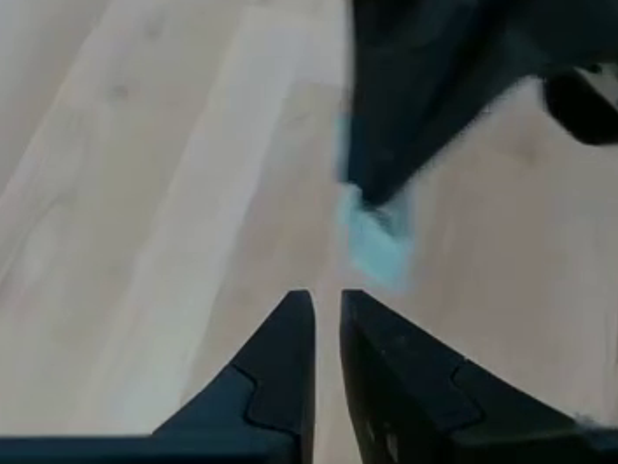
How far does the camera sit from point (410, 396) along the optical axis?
0.227 feet

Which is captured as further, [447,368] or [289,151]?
[289,151]

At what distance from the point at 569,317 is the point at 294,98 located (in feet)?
0.595

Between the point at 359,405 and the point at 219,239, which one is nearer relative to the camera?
the point at 359,405

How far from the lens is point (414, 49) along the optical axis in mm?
135

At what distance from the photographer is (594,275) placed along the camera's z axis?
0.280 meters

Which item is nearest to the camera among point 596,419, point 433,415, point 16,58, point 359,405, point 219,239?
point 433,415

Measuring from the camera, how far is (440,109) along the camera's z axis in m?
0.142

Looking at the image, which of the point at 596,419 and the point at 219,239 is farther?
the point at 219,239

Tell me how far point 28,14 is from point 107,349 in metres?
0.237

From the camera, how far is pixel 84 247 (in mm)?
291

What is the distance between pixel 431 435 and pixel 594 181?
275 mm

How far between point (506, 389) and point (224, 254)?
0.749ft

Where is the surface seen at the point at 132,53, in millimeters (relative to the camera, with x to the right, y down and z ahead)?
(-111, -111, 342)

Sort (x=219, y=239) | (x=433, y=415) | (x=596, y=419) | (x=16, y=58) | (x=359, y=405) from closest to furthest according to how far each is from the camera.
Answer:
(x=433, y=415) < (x=359, y=405) < (x=596, y=419) < (x=219, y=239) < (x=16, y=58)

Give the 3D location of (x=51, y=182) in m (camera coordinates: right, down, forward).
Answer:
(-0.145, -0.027, 0.308)

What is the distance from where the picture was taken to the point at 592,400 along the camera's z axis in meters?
0.257

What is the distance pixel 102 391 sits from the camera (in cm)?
26.2

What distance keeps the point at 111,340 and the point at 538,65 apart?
220 millimetres

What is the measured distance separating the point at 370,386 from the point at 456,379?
0.71 inches

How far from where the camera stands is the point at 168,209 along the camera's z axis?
0.982 feet

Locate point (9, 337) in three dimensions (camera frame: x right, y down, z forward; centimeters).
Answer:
(-14.9, 5.2, 27.3)

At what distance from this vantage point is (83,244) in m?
0.292
